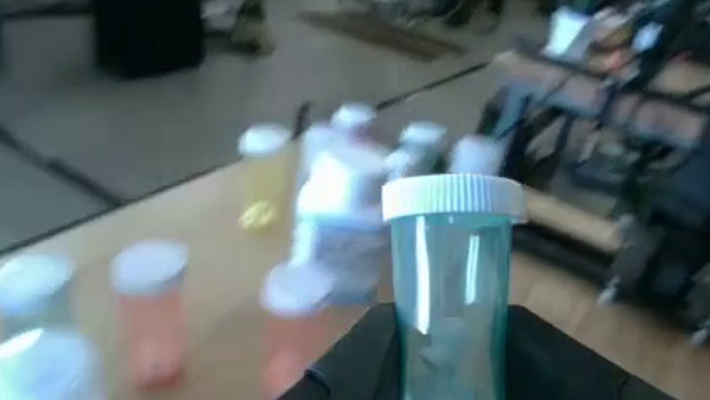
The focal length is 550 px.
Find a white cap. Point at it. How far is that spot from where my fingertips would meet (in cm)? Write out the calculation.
Where the fingertips would meet: at (458, 333), depth ≈ 11.0 cm
White cap: at (447, 193), depth ≈ 9.3 cm
Forward = object depth − fingertip depth = 9.3 − 11.0 = -1.7 cm
Right of the fingertips ≈ -0.3 cm
Down from the fingertips ≈ -2.7 cm
Straight-line distance = √(forward² + right² + down²) = √((-1.7)² + (-0.3)² + (-2.7)²) = 3.2 cm
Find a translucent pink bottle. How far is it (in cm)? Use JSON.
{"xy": [152, 260], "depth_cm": 21.7}
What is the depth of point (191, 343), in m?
0.261
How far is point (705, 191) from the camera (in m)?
0.562
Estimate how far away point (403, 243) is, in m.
0.098
